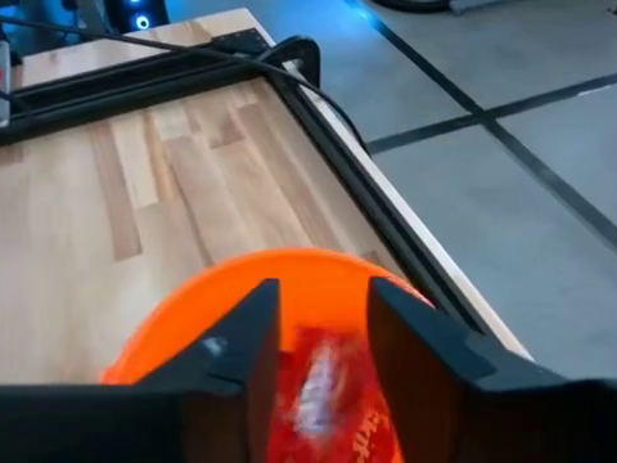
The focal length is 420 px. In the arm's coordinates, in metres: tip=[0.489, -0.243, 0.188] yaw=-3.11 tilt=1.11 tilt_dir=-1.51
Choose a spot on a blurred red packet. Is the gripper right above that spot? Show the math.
Blurred red packet: at (321, 381)
Where the gripper would land: (326, 440)
Gap right in the picture ≈ -0.001 m
Gap up in the picture ≈ 0.027 m
Picture right, in the arm's axes = (cos(yaw), sin(yaw)) = (cos(-3.11), sin(-3.11)) = (-1.000, -0.032)
Picture up, in the arm's axes = (-sin(yaw), cos(yaw)) = (0.032, -1.000)
Move = gap right × picture right + gap up × picture up = -0.001 × (-1.000, -0.032) + 0.027 × (0.032, -1.000) = (0.002, -0.027) m
Goal = tip + move = (0.489, -0.243) + (0.002, -0.027) = (0.491, -0.270) m
Length of the move = √(0.002² + (-0.027)²) = 0.027 m
Lined up (within 0.02 m)? 0.027 ≥ 0.02, so no
